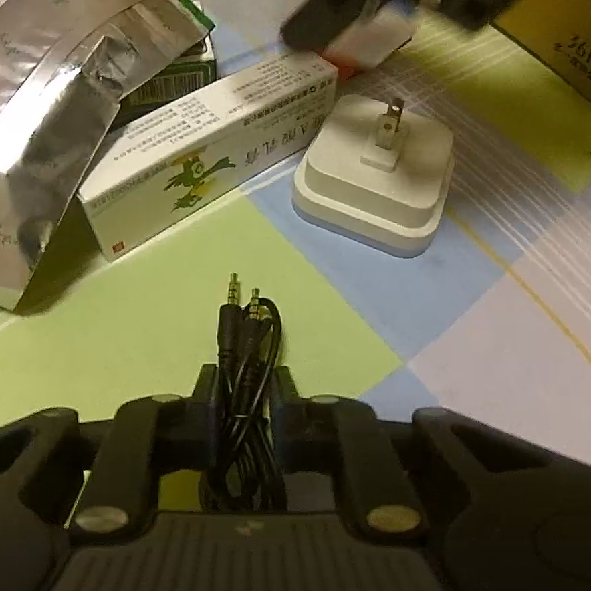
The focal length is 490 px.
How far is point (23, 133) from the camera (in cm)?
15.7
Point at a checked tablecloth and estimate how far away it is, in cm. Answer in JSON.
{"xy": [553, 297], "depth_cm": 18.4}
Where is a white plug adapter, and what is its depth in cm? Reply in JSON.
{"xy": [378, 173], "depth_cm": 18.5}
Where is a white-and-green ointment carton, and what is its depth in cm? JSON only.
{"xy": [210, 150], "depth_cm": 18.5}
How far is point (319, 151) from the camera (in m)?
0.190
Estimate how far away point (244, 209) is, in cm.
20.6
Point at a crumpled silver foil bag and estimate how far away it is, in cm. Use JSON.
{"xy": [12, 123], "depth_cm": 15.6}
